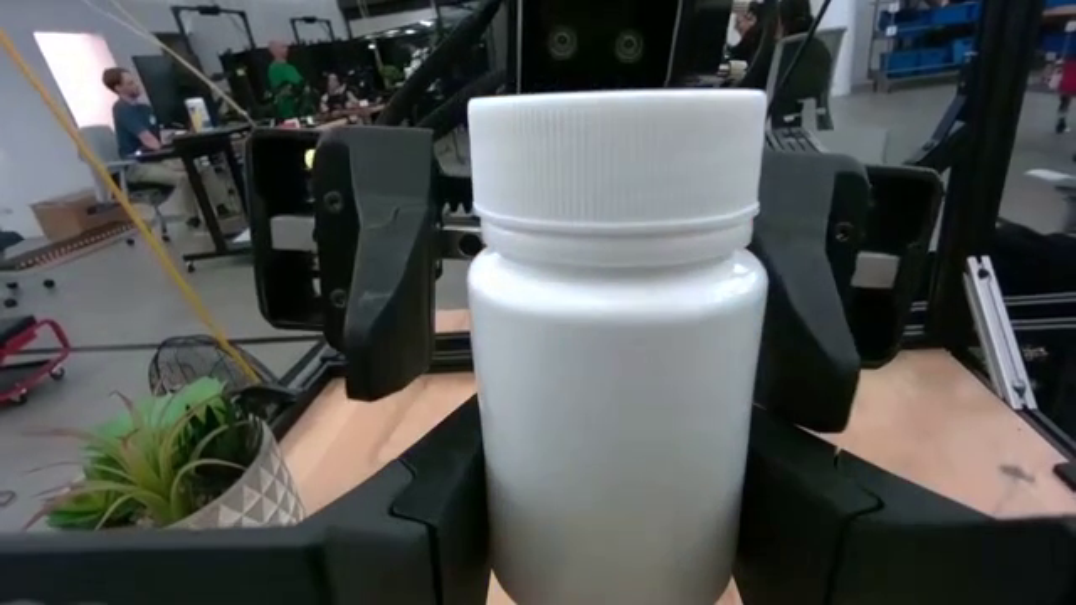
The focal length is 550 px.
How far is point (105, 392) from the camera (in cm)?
266.9
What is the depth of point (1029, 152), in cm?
353.9
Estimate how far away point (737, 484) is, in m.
0.076
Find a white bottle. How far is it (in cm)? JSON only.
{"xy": [617, 278], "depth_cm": 6.0}
